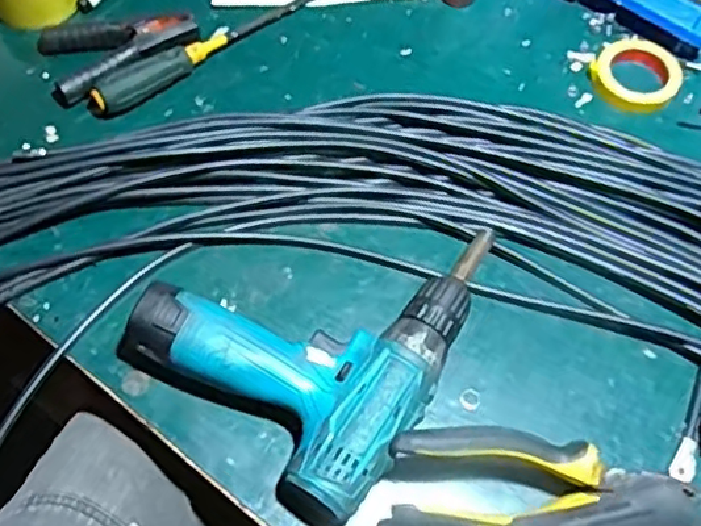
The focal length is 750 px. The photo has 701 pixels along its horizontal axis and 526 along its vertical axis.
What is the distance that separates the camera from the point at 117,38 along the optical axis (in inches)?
25.88

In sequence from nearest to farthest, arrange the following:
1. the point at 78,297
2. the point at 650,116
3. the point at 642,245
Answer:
the point at 78,297 → the point at 642,245 → the point at 650,116

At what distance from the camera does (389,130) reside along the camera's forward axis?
2.106ft

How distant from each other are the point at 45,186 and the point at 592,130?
45.0 centimetres

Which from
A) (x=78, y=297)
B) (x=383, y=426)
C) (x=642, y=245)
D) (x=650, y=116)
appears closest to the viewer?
(x=383, y=426)

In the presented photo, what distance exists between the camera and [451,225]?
612 mm

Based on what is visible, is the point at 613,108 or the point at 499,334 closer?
the point at 499,334

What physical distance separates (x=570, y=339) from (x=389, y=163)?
0.197 m

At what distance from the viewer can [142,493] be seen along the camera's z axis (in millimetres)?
523

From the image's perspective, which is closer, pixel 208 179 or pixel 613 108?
pixel 208 179

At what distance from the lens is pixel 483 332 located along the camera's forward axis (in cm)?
56.9

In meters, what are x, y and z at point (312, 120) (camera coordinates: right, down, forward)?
(-0.033, -0.121, 0.634)

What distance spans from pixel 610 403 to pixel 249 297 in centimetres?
26.8

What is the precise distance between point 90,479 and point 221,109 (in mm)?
328

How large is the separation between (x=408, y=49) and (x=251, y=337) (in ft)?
1.102

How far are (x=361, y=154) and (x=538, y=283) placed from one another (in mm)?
175

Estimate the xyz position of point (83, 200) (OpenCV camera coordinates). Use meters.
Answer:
(-0.213, -0.050, 0.577)

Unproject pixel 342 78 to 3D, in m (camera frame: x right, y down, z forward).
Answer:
(-0.008, -0.166, 0.675)

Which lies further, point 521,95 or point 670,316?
point 521,95

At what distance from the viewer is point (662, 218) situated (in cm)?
61.9

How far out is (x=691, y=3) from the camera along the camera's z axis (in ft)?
2.228

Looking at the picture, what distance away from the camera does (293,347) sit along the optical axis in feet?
1.664

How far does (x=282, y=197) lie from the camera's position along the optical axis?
23.65 inches
